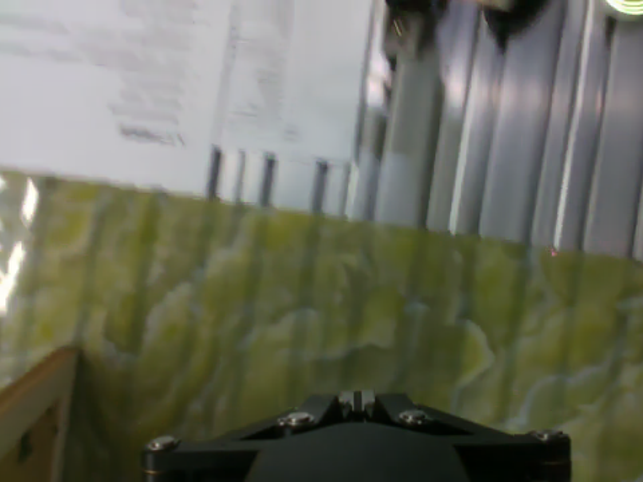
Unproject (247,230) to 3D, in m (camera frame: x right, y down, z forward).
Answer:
(-0.055, -0.008, 0.456)

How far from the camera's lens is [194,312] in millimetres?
459

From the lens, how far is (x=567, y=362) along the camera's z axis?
1.456 feet

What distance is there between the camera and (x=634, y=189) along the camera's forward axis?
443mm

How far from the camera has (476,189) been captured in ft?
1.473

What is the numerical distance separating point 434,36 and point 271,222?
18.6 cm

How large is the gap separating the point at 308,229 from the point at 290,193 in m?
0.031

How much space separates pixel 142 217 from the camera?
1.510ft

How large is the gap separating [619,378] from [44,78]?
1.581ft

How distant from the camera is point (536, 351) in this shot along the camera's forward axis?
445 millimetres

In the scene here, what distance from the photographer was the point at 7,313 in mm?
466

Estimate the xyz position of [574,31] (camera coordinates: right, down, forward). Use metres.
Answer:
(0.191, -0.159, 0.446)

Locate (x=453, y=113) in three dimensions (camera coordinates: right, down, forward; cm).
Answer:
(10.0, -9.7, 45.0)

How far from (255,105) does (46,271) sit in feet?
0.643

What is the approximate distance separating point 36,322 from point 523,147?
383 mm

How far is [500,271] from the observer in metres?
0.446

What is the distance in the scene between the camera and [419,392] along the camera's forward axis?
450mm

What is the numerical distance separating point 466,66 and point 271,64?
147 millimetres
